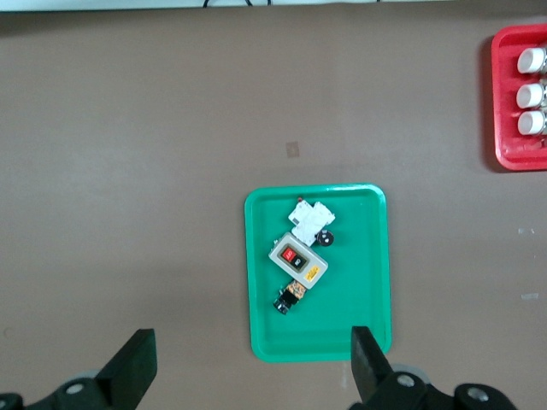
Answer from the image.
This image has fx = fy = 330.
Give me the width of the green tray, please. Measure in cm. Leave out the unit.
26.4
